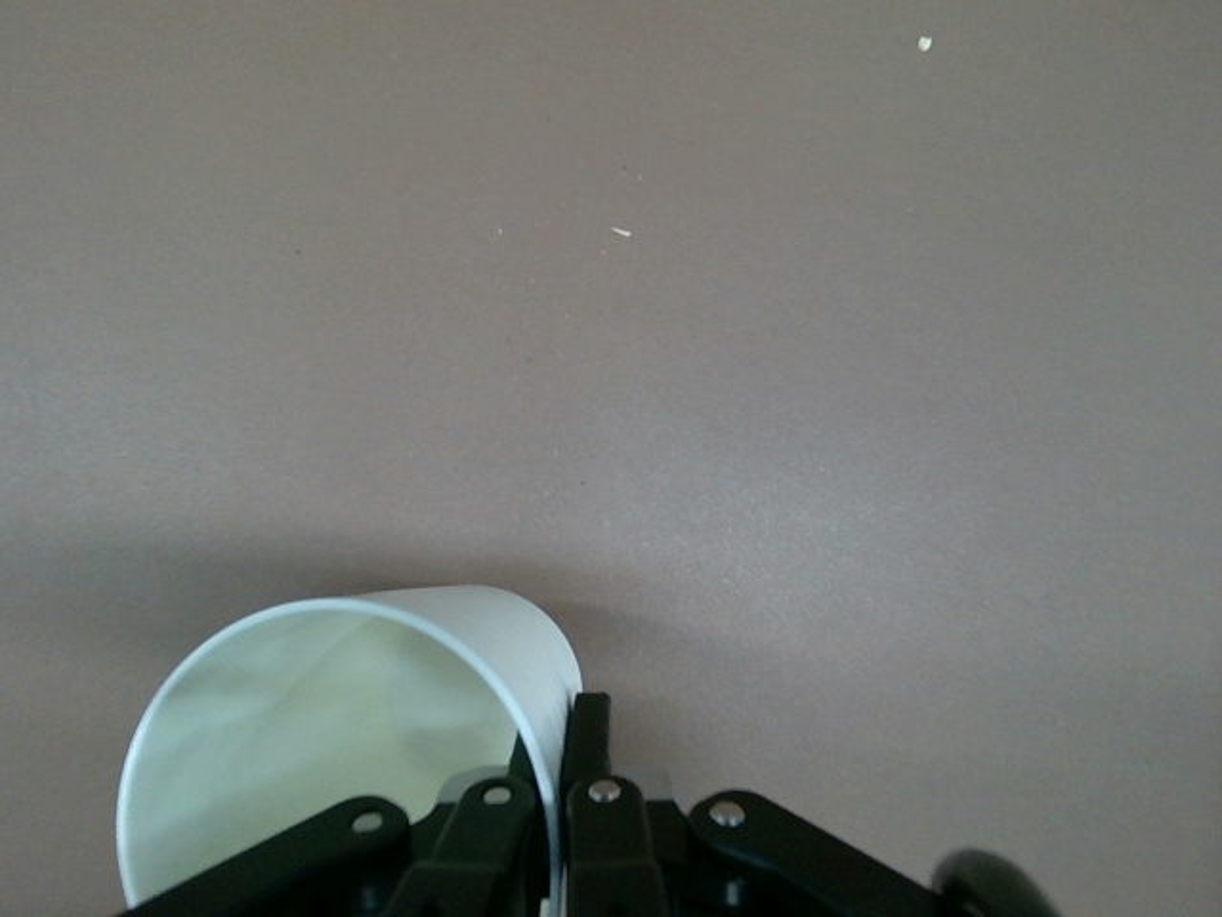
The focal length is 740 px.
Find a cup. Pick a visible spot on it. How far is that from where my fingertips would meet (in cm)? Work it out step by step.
Where the fingertips would meet: at (567, 730), depth ~ 16.4 cm
Cup: at (325, 702), depth ~ 19.3 cm
Ahead = object depth - fingertip depth = 19.3 - 16.4 = 2.9 cm
Right of the fingertips ~ -6.5 cm
Down from the fingertips ~ 0.3 cm
Total distance = sqrt(ahead**2 + right**2 + down**2) = sqrt(2.9**2 + (-6.5)**2 + 0.3**2) = 7.1 cm
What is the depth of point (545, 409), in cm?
22.9
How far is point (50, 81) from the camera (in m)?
0.238
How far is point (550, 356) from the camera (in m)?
0.232
